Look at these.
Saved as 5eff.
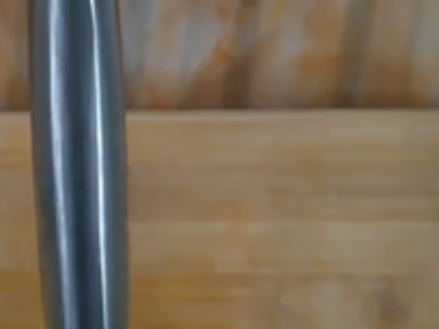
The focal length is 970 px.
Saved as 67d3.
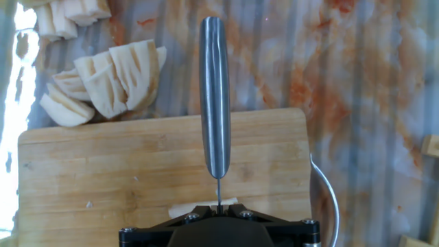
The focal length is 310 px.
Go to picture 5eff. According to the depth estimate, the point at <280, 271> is 35.2 centimetres from the camera.
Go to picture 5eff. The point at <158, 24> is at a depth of 36.1 centimetres.
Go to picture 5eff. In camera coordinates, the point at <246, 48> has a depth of 36.3 centimetres.
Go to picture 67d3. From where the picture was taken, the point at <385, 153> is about 35.4 centimetres away.
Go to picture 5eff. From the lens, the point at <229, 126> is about 34.7 centimetres away.
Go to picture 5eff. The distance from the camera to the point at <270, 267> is 35.2 centimetres.
